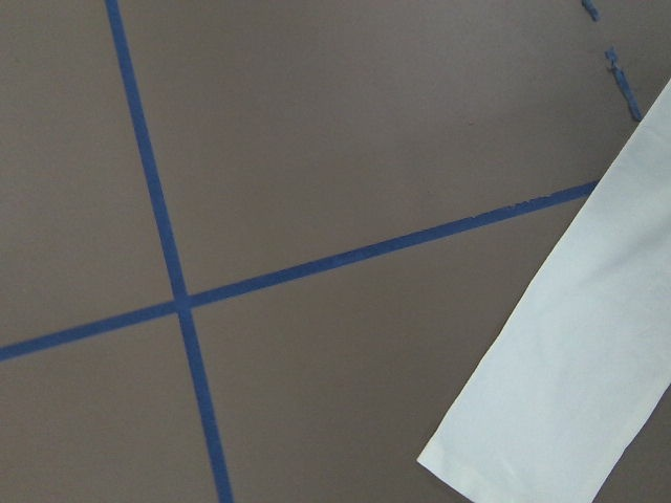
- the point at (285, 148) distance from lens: 0.389 m
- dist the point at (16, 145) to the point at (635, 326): 0.501 m
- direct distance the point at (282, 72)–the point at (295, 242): 0.143 m
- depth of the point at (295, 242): 0.376 m
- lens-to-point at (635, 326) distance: 0.381 m
